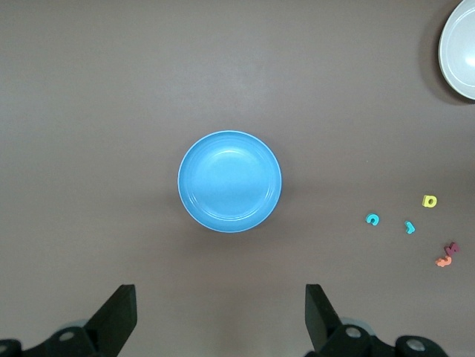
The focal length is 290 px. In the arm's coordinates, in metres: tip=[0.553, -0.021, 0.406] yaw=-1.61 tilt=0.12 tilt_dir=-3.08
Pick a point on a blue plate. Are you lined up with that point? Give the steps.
Blue plate: pixel (230, 178)
Spot straight below the gripper: (231, 171)
Gap right in the picture ≈ -0.002 m
Gap up in the picture ≈ -0.013 m
Picture right, in the arm's axes = (cos(yaw), sin(yaw)) = (cos(-1.61), sin(-1.61)) = (-0.039, -0.999)
Picture up, in the arm's axes = (-sin(yaw), cos(yaw)) = (0.999, -0.039)
Move = gap right × picture right + gap up × picture up = -0.002 × (-0.039, -0.999) + (-0.013) × (0.999, -0.039) = (-0.013, 0.003) m
Goal = tip + move = (0.553, -0.021) + (-0.013, 0.003) = (0.540, -0.018) m
Distance to move = √((-0.013)² + 0.003²) = 0.013 m
Lined up (within 0.02 m)? 0.013 < 0.02, so yes
